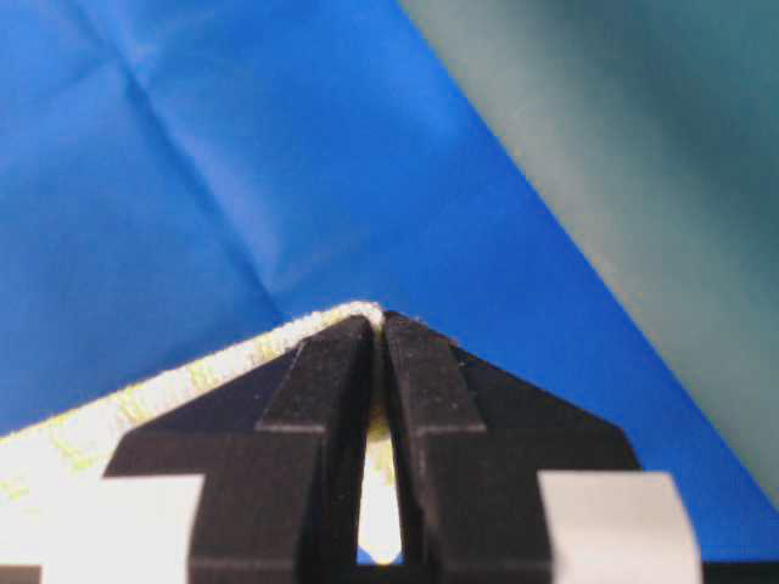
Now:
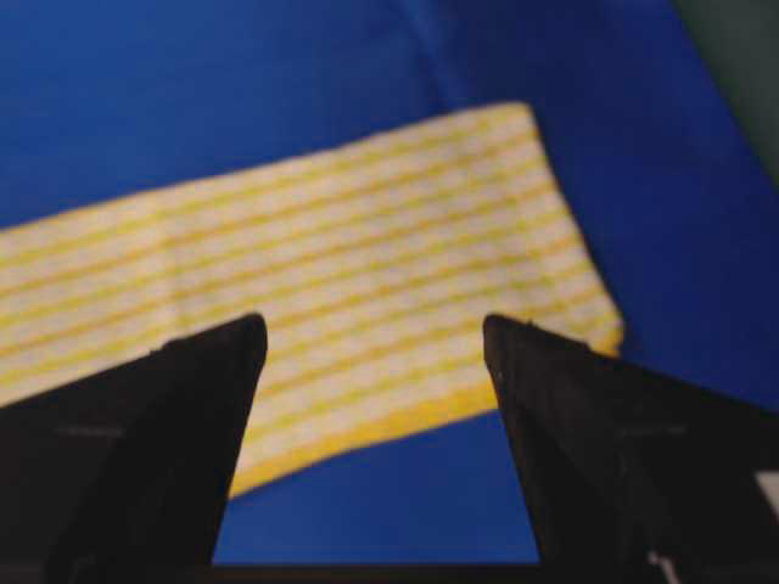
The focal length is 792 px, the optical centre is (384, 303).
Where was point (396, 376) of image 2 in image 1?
hidden
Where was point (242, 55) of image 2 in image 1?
out of view
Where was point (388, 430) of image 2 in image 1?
hidden
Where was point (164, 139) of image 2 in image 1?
out of view
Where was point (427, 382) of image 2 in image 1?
hidden
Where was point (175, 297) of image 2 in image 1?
out of view
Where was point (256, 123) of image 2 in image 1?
out of view
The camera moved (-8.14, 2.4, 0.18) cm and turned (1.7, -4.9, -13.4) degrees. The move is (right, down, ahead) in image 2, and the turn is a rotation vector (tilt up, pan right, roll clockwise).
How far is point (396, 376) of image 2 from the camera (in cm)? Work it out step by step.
In image 1: hidden, so can't triangulate
Depth by eye ≈ 31.0 cm
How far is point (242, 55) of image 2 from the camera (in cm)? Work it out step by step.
In image 1: out of view, so can't triangulate
Depth by eye ≈ 38.2 cm
